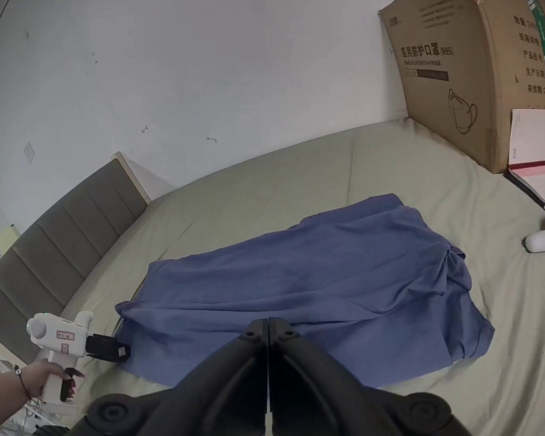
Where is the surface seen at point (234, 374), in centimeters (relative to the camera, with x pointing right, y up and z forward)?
(-1.3, -5.3, 6.3)

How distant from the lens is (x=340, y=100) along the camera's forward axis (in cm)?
86.4

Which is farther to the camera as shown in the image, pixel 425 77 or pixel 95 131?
pixel 95 131

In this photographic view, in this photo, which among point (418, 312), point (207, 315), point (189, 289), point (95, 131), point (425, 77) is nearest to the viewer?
point (418, 312)

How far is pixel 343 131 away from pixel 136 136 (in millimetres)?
1084

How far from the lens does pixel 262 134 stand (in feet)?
3.275

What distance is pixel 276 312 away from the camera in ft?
0.988

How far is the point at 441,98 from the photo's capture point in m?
0.499

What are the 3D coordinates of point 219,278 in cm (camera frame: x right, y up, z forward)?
(-10.2, -11.6, 41.1)

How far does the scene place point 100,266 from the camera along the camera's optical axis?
76.0 cm

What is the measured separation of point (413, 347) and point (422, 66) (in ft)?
2.690

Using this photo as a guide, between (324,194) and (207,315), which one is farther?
(324,194)

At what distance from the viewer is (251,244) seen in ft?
1.495

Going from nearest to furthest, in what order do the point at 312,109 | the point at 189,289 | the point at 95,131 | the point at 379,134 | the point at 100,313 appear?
the point at 189,289 → the point at 100,313 → the point at 379,134 → the point at 312,109 → the point at 95,131

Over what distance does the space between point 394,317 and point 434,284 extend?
7.1 centimetres

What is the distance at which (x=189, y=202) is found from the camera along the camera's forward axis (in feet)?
2.900

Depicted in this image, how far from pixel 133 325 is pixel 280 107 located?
37.85 inches

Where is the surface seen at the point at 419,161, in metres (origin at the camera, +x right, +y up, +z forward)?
(0.395, 0.157, 0.506)

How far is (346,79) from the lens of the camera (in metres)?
0.805

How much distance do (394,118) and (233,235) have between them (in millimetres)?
888

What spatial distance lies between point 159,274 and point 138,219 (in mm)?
731

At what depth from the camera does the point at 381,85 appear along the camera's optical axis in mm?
793

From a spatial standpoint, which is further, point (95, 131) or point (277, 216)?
point (95, 131)
